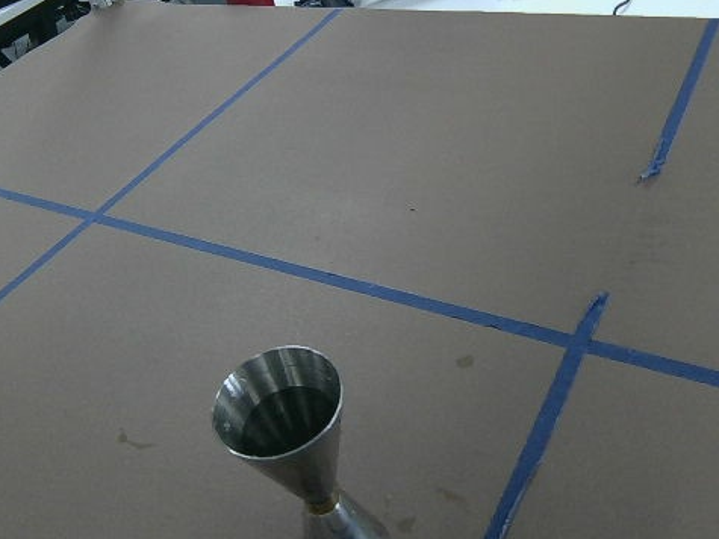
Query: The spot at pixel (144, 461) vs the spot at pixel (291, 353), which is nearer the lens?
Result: The spot at pixel (291, 353).
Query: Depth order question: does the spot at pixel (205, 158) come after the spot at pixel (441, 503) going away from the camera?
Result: Yep.
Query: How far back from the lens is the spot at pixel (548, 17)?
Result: 68.3 cm.
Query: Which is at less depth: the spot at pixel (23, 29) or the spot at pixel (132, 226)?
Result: The spot at pixel (132, 226).
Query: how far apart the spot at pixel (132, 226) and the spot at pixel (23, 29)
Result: 118.7 cm.
